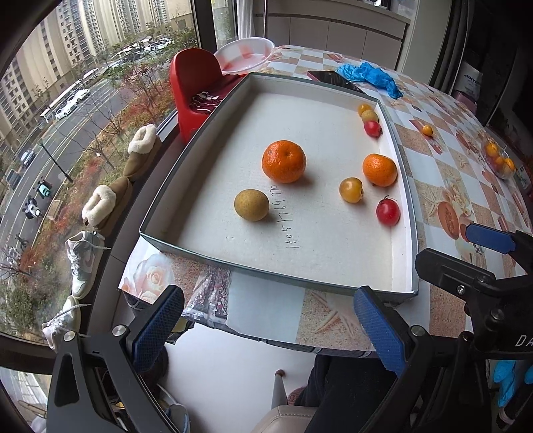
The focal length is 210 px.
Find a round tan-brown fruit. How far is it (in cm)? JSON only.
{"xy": [252, 205], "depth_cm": 15.3}
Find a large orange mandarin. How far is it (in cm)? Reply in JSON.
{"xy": [283, 162], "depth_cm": 16.3}
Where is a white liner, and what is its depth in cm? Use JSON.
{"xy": [236, 136], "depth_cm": 22.4}
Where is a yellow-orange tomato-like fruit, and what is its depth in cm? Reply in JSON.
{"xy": [351, 190], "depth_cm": 16.8}
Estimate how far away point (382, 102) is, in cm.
30.3
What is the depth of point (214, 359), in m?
0.610
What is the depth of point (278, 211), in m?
0.176
